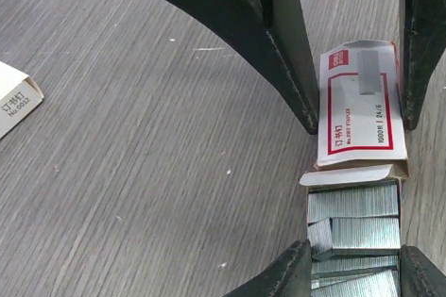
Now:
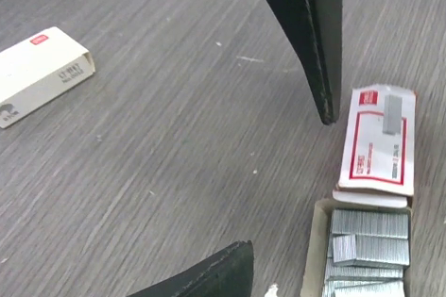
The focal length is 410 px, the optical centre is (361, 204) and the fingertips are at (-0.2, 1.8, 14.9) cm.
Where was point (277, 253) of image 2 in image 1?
[265, 260]
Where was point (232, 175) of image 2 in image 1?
[204, 181]
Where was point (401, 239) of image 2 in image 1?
[389, 217]
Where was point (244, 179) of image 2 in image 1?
[217, 183]
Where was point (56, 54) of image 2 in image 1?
out of view
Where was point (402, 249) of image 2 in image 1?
[390, 228]
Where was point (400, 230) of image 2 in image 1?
[388, 205]
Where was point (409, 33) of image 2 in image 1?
out of view
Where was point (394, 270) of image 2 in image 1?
[387, 256]
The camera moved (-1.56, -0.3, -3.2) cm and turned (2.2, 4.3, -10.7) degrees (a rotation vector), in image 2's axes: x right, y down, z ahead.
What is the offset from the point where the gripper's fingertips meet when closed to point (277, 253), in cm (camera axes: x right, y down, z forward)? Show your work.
In image 1: (265, 260)
Lens distortion: small
Corrected for the turn = (265, 260) rotated by (-2.2, -4.3, 10.7) degrees = (221, 255)
Disparity in x = 221 − 277 = -56 px
Pixels from centre = 221 − 361 = -140 px
Depth = (focal length × move right − pixels from centre × move ahead) / disparity = (410 × (-1.56) − (-140) × (-3.2)) / (-56) = (-639.6 − 448) / (-56) = -1087.6 / (-56) = 19.4 cm
Right of the camera = (x − centre x) × depth / focal length = (277 − 361) × 19.4 / 410 = -4.0 cm
Down from the camera = (y − centre y) × depth / focal length = (253 − 204) × 19.4 / 410 = 2.3 cm
From the fingertips = (right, down, depth) − fingertips = (-4.0, 2.3, 19.4) − (-0.2, 1.8, 14.9) = (-3.8, 0.5, 4.5) cm
Between the fingers? no
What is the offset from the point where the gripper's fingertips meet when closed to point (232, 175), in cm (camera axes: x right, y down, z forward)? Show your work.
In image 1: (204, 181)
Lens distortion: small
Corrected for the turn = (204, 181) rotated by (-2.2, -4.3, 10.7) degrees = (174, 164)
Disparity in x = 174 − 232 = -58 px
Pixels from centre = 174 − 361 = -187 px
Depth = (focal length × move right − pixels from centre × move ahead) / disparity = (410 × (-1.56) − (-187) × (-3.2)) / (-58) = (-639.6 − 598.4) / (-58) = -1238 / (-58) = 21.3 cm
Right of the camera = (x − centre x) × depth / focal length = (232 − 361) × 21.3 / 410 = -6.7 cm
Down from the camera = (y − centre y) × depth / focal length = (175 − 204) × 21.3 / 410 = -1.5 cm
From the fingertips = (right, down, depth) − fingertips = (-6.7, -1.5, 21.3) − (-0.2, 1.8, 14.9) = (-6.5, -3.3, 6.4) cm
Between the fingers? no
